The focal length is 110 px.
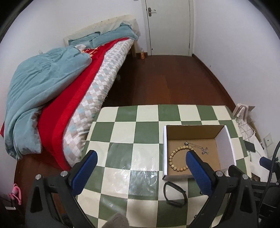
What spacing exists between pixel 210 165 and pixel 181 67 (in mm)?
1653

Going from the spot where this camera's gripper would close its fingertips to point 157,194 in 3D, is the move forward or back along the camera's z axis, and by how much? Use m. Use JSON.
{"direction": "forward", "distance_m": 0.088}

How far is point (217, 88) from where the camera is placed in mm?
1140

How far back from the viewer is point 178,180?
0.235m

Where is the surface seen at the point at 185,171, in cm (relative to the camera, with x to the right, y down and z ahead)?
(11.7, 13.7, 24.4)

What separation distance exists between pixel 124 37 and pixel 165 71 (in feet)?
2.775

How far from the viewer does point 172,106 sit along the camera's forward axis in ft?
1.290

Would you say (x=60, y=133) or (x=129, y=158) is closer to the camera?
(x=129, y=158)

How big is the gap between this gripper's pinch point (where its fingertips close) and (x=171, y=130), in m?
0.163

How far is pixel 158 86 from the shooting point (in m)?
1.220

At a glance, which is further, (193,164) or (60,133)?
(60,133)

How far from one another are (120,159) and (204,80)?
1.524 m

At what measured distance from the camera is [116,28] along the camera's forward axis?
1.370 m

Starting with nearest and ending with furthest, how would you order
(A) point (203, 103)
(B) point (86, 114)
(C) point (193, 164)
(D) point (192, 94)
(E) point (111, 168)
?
(C) point (193, 164)
(E) point (111, 168)
(B) point (86, 114)
(A) point (203, 103)
(D) point (192, 94)

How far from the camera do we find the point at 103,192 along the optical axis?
0.230m

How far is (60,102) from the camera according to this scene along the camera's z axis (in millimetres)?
414

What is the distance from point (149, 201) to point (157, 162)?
11.0 cm

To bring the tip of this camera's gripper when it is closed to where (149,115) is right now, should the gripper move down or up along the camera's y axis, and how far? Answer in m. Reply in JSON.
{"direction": "up", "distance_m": 0.050}

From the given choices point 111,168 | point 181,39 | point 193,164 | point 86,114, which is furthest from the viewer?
point 181,39

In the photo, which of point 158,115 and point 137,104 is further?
point 137,104

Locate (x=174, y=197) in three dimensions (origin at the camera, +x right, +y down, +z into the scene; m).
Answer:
(0.083, 0.194, 0.208)

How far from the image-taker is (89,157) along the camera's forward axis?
0.089 m

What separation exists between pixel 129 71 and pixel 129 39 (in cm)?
52.3

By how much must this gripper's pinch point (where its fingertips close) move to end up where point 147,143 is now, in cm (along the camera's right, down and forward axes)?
(1.8, 3.6, 18.3)

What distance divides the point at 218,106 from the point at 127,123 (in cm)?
38.3

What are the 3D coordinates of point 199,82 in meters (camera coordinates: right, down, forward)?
(0.785, -0.485, 1.222)

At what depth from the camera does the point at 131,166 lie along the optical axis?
273mm
